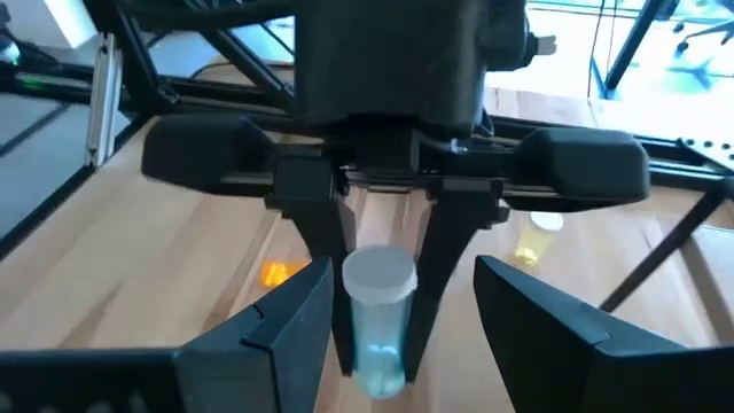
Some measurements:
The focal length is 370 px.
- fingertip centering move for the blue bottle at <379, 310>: left: 9 millimeters / down: 25 millimeters
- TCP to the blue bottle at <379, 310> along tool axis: 16 millimeters
